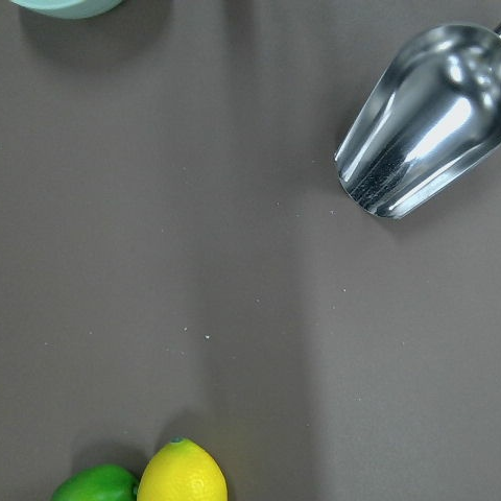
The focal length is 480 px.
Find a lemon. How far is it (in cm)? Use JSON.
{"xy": [182, 474], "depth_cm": 34.9}
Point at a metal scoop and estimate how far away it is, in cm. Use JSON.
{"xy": [444, 104], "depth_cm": 34.9}
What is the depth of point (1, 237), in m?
0.411
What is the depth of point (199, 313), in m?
0.394
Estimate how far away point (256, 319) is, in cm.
39.0
